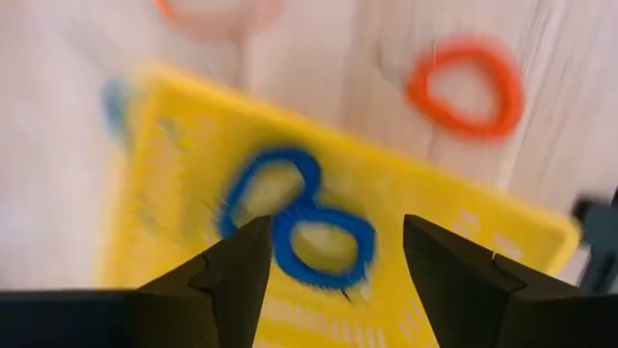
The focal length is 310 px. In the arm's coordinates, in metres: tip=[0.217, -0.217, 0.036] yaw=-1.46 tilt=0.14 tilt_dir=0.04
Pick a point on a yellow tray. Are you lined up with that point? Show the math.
Yellow tray: at (203, 127)
Going straight down, the gripper lands at: (331, 194)
Offset right in the picture ≈ -0.061 m
Offset up in the picture ≈ 0.035 m
Picture right, in the arm's axes = (cos(yaw), sin(yaw)) = (cos(-1.46), sin(-1.46)) = (0.111, -0.994)
Picture up, in the arm's axes = (-sin(yaw), cos(yaw)) = (0.994, 0.111)
Move = offset right × picture right + offset up × picture up = -0.061 × (0.111, -0.994) + 0.035 × (0.994, 0.111) = (0.028, 0.065) m
Goal = tip + move = (0.217, -0.217) + (0.028, 0.065) = (0.245, -0.152) m
Length of the move = √(0.028² + 0.065²) = 0.071 m
Lined up (within 0.02 m)? 0.071 ≥ 0.02, so no
